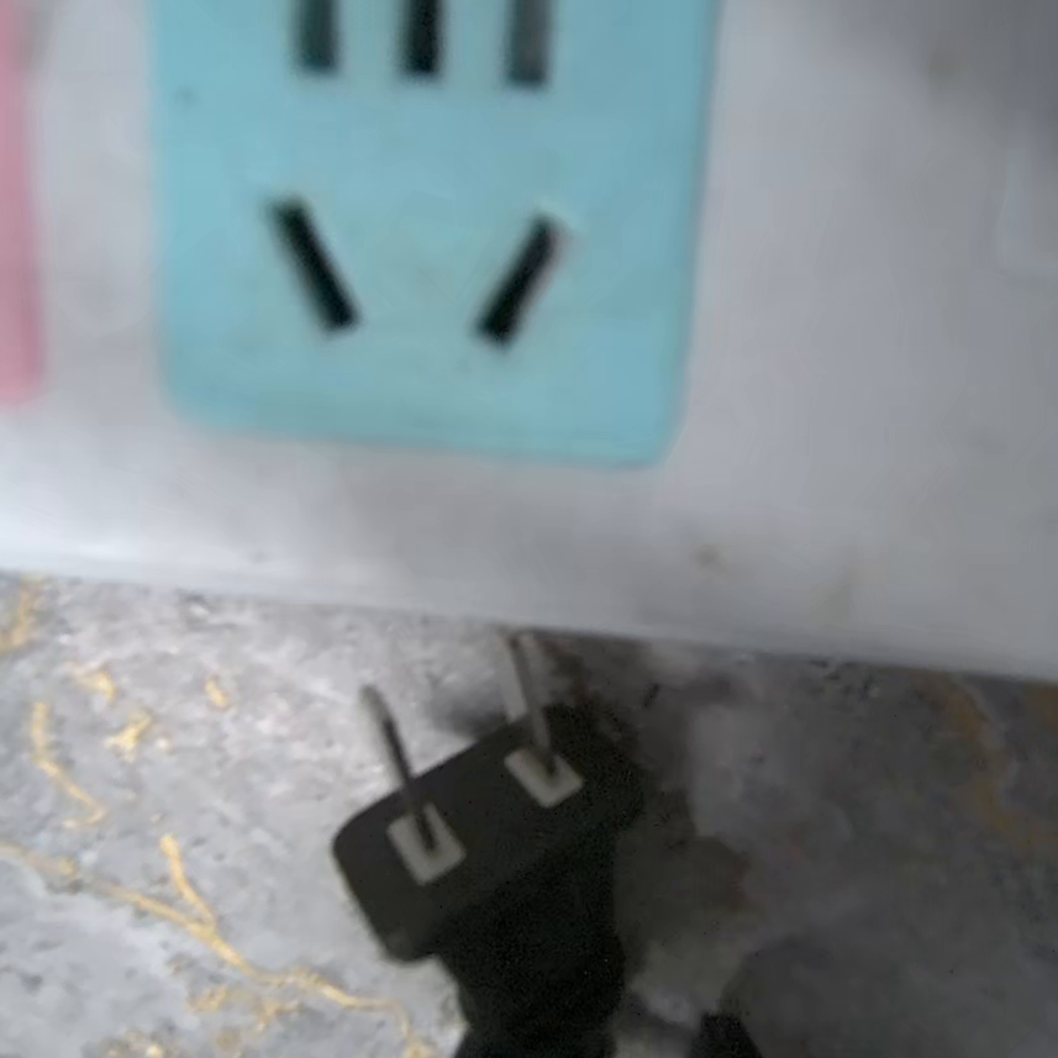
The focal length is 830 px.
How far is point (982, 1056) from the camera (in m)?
0.100
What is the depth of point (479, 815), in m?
0.081
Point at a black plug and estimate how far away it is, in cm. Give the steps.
Pixel: (474, 863)
Opposite edges: (423, 957), (638, 769)
Span in the image = sqrt((638 - 423)**2 + (957 - 769)**2) = 286 px
Actual span ~ 2.6 cm
Depth = focal length * actual span / span in the image = 830 * 2.6 / 286 = 7.5 cm
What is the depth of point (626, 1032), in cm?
10.2
